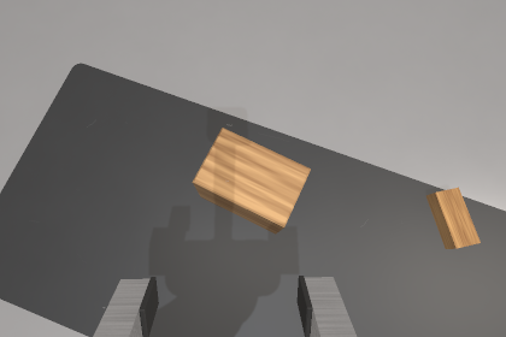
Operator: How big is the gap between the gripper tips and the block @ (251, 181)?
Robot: It measures 12.0 cm.
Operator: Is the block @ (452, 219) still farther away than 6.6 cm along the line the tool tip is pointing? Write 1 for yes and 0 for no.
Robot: 1
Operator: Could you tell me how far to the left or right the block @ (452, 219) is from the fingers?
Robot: Maybe 20.1 cm right.
